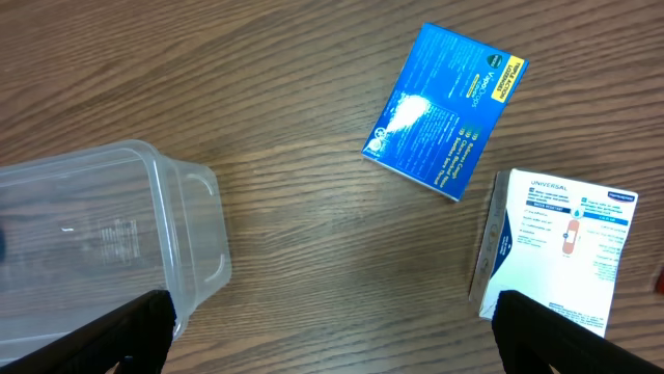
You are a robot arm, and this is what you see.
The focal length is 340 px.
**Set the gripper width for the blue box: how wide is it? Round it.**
8 cm

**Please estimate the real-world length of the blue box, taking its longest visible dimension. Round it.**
11 cm

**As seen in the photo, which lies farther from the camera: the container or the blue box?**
The container

